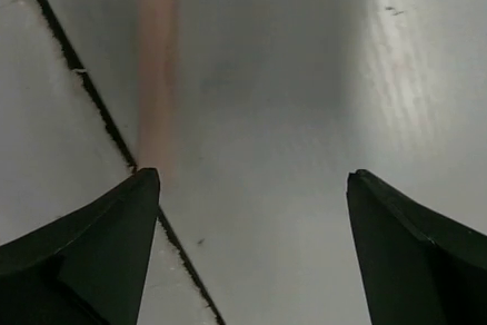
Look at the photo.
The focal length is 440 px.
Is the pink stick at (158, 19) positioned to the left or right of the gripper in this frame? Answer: left
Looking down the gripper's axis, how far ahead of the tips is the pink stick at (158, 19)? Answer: 6.0 centimeters
